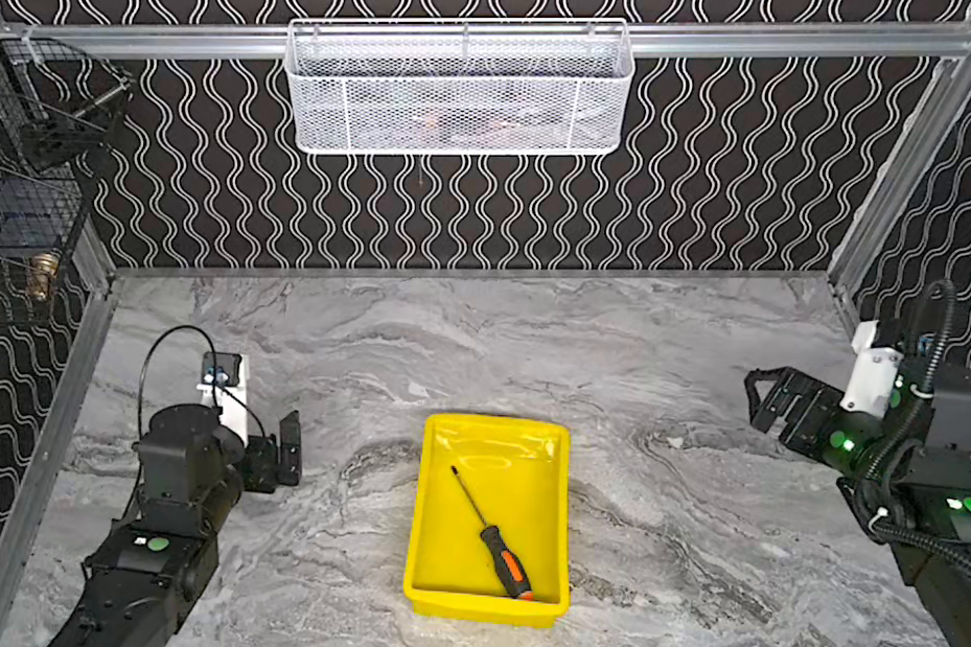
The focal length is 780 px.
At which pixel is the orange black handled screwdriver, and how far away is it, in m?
(511, 569), 0.894 m
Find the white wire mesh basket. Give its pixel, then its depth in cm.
(456, 88), 61.7 cm
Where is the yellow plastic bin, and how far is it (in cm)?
(517, 474), 100.7 cm
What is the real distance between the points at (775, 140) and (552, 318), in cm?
39.4
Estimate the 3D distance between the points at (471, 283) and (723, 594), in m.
0.575
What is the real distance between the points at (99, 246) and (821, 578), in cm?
111.1
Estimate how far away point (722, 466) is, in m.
1.010
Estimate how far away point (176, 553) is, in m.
0.613
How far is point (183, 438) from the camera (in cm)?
62.7
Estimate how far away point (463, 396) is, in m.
1.090
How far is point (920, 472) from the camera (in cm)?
59.4
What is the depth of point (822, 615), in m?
0.894
